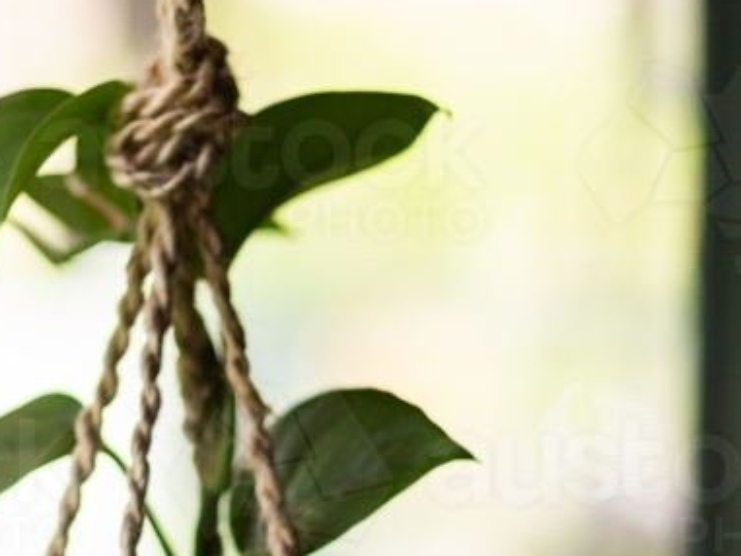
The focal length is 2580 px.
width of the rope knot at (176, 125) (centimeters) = 3
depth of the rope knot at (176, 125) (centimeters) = 75
